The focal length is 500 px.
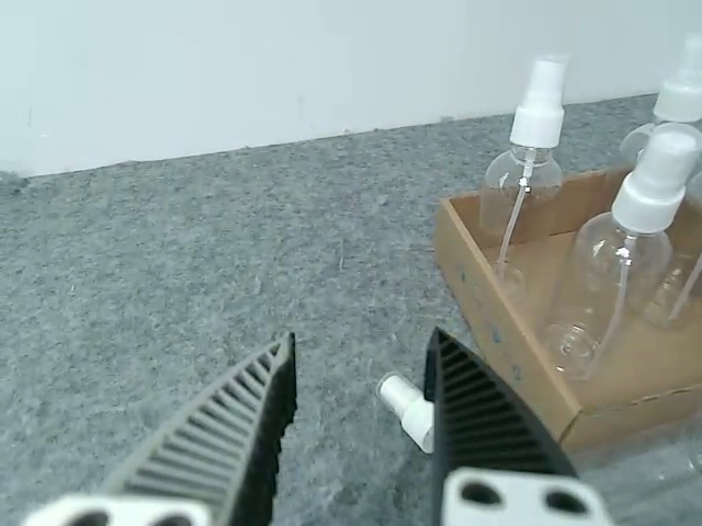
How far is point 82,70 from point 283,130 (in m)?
0.193

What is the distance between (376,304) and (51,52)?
357 millimetres

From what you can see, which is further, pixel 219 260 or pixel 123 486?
pixel 219 260

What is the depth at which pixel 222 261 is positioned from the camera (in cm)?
39.8

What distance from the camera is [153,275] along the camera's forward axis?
382 millimetres

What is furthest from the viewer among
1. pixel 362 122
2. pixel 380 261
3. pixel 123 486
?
pixel 362 122

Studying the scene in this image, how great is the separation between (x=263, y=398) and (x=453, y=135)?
1.491ft

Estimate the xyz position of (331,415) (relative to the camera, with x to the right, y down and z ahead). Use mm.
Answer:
(-7, 90, 291)

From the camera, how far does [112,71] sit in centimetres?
45.5

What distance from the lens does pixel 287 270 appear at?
392mm

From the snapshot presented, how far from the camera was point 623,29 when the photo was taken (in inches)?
20.33

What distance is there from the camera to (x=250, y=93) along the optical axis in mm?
501

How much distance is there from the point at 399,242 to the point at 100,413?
0.244 meters

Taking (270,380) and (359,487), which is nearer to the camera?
(270,380)

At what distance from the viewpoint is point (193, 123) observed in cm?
51.1

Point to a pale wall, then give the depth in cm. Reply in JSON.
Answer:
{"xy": [275, 66], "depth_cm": 48.8}

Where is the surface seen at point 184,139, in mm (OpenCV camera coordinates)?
(-166, -128, 521)

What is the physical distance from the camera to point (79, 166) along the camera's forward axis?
50.4 centimetres
